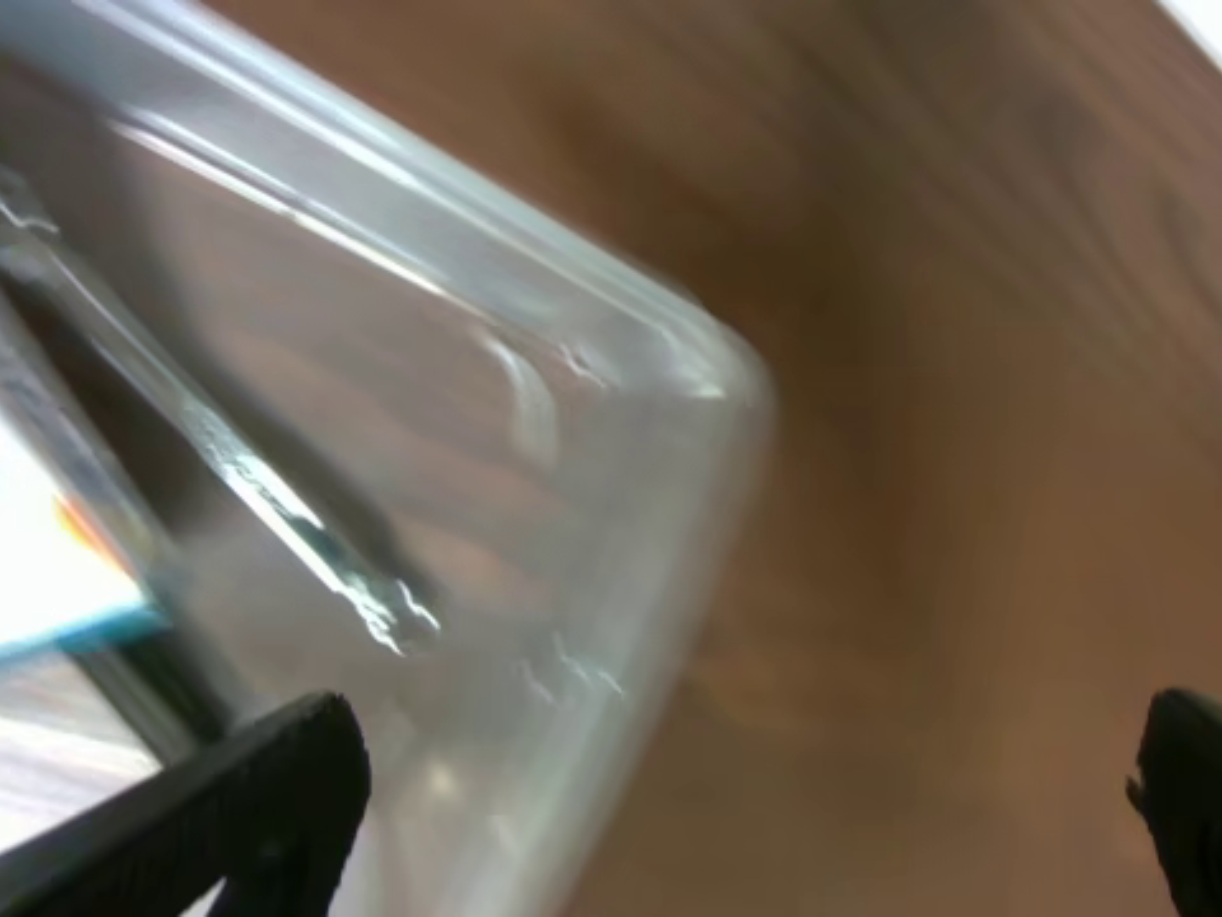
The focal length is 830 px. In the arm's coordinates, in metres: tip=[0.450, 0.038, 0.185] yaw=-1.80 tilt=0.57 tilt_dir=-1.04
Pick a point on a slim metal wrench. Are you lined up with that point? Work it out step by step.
Slim metal wrench: pixel (21, 245)
Going straight down, the gripper lands at: (491, 536)
Error right in the picture ≈ -0.120 m
Error up in the picture ≈ 0.084 m
Picture right, in the arm's axes = (cos(yaw), sin(yaw)) = (cos(-1.80), sin(-1.80)) = (-0.227, -0.974)
Picture up, in the arm's axes = (-sin(yaw), cos(yaw)) = (0.974, -0.227)
Move = error right * picture right + error up * picture up = -0.120 * (-0.227, -0.974) + 0.084 * (0.974, -0.227) = (0.109, 0.098) m
Goal = tip + move = (0.450, 0.038) + (0.109, 0.098) = (0.559, 0.136) m
Length of the move = sqrt(0.109^2 + 0.098^2) = 0.147 m
Lined up (within 0.02 m)? 0.147 >= 0.02, so no
